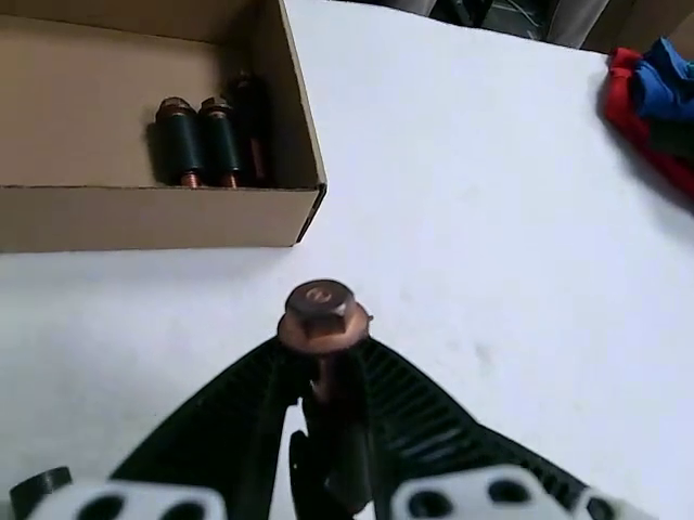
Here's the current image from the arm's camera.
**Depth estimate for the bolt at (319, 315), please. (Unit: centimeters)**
11.5 cm.

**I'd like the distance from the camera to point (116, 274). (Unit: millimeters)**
224 mm from the camera.

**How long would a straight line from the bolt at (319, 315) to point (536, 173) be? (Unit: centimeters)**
They're about 29.9 cm apart.

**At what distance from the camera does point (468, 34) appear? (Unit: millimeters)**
About 426 mm from the camera.

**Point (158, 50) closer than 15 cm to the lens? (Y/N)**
N

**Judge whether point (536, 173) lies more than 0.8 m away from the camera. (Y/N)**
N

